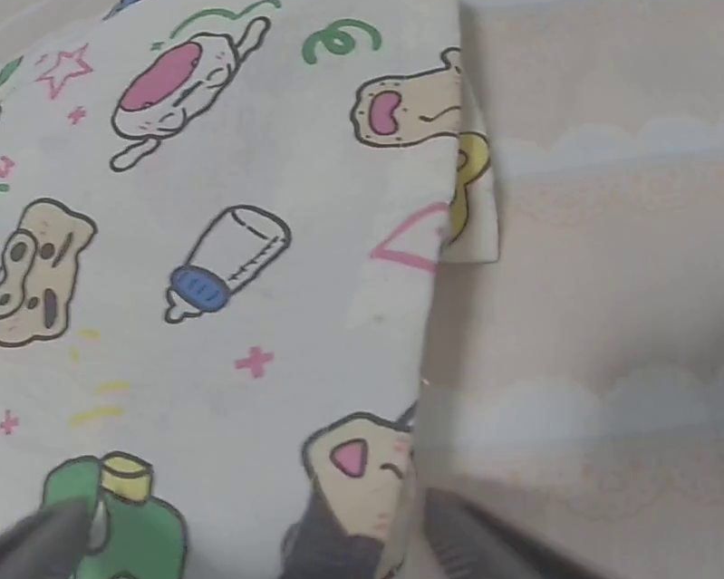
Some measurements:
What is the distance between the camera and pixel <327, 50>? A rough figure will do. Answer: Roughly 138 millimetres.
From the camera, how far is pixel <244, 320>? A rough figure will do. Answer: Roughly 131 millimetres.
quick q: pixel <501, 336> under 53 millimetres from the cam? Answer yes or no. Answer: No.
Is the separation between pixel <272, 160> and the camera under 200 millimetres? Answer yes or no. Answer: Yes.
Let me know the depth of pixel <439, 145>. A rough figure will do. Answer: Roughly 136 millimetres.
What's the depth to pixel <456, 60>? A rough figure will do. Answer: Roughly 146 millimetres.
